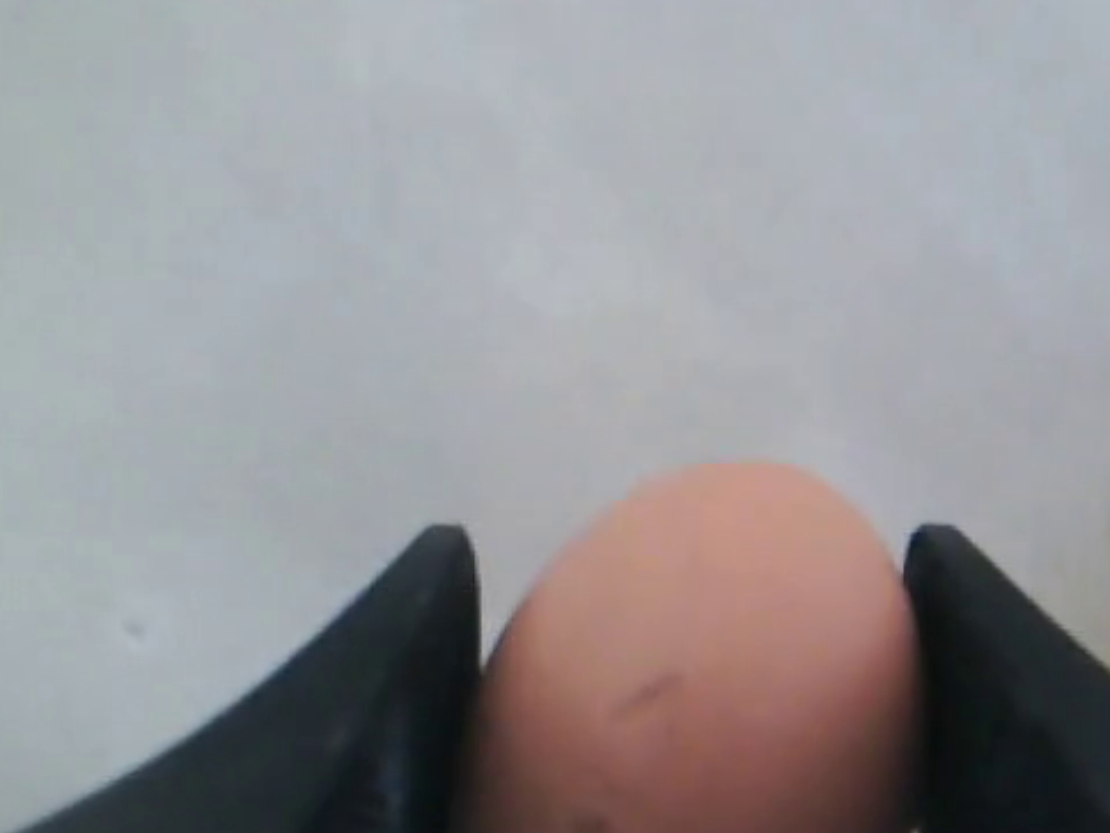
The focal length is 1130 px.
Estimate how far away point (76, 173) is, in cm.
14.3
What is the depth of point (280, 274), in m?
0.15
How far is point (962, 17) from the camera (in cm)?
16.1
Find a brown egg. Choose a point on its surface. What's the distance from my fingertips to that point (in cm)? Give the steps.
Where the fingertips would meet: at (690, 605), depth ~ 12.0 cm
Brown egg: at (696, 737), depth ~ 8.5 cm
Forward = object depth - fingertip depth = 8.5 - 12.0 = -3.5 cm
Right of the fingertips ~ 0.1 cm
Down from the fingertips ~ 0.1 cm
Total distance = sqrt(forward**2 + right**2 + down**2) = sqrt((-3.5)**2 + 0.1**2 + 0.1**2) = 3.5 cm
